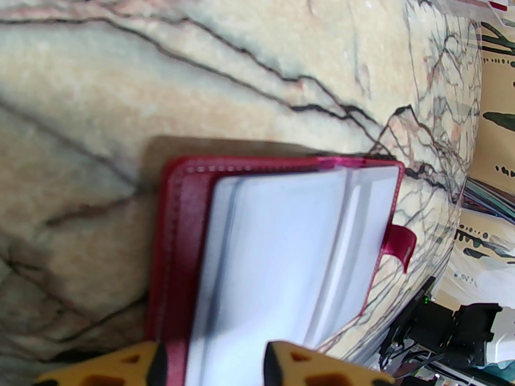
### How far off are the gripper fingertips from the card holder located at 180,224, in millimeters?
40

